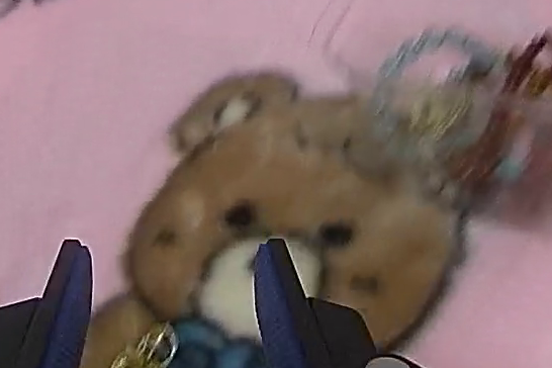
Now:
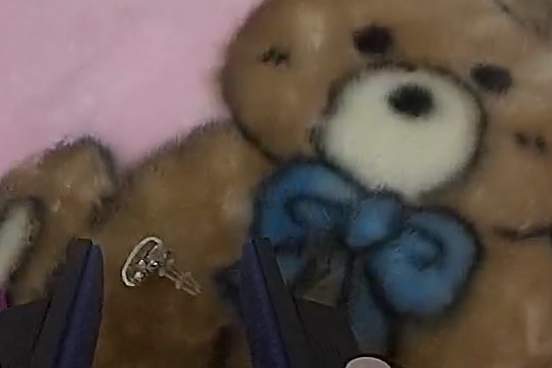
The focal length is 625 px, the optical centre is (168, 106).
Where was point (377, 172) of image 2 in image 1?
[238, 323]
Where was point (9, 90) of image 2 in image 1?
out of view
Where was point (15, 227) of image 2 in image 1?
out of view
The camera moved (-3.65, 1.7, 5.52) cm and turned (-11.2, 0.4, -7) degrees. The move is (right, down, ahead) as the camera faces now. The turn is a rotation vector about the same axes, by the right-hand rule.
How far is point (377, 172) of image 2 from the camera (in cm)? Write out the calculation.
Same point in image 1: (238, 323)
Lens distortion: too large to triangulate
Depth ≈ 14.7 cm
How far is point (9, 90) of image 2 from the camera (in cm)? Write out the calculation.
Same point in image 1: out of view, so can't triangulate
Depth ≈ 19.9 cm
